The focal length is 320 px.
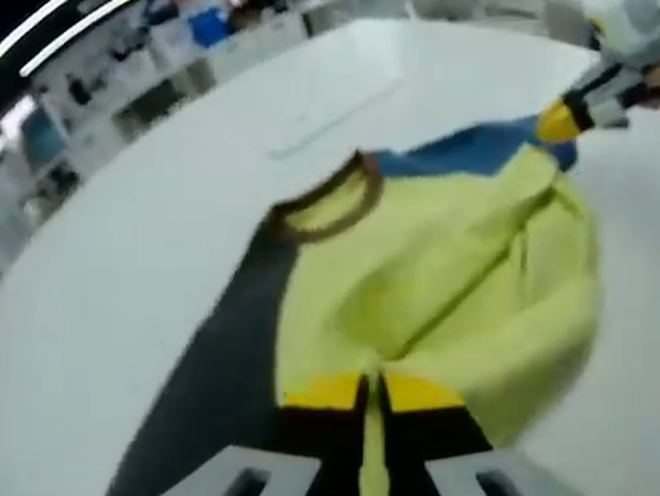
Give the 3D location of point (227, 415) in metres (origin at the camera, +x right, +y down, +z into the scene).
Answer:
(-0.085, 0.133, 0.226)

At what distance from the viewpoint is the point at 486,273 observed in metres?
0.233

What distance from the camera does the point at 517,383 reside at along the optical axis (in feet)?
0.519

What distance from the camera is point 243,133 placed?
55.5cm

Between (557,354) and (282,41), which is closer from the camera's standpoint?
(557,354)

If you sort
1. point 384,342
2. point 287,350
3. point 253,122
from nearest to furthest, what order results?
point 384,342 < point 287,350 < point 253,122

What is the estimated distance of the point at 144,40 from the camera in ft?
12.383

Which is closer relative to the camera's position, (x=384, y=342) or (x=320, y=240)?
(x=384, y=342)

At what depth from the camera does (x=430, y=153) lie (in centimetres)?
35.9

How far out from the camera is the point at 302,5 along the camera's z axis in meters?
2.087

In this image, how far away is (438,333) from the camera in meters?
0.220

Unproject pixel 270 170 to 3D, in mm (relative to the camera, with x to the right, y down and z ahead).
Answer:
(-85, -108, 441)

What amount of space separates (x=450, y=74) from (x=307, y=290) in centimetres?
48.8

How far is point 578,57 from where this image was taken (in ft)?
1.539

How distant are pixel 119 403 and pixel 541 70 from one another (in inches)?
32.30

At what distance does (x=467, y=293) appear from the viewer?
0.753 feet

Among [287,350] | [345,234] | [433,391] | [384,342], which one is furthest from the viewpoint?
[345,234]

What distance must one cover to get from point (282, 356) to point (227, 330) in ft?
0.209

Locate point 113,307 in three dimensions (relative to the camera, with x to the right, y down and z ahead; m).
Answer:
(-0.290, 0.080, 0.356)

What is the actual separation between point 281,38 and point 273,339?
2.417 meters

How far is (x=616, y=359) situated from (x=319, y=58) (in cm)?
87.9

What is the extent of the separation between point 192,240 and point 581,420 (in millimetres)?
438

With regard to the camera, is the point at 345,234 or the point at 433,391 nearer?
the point at 433,391
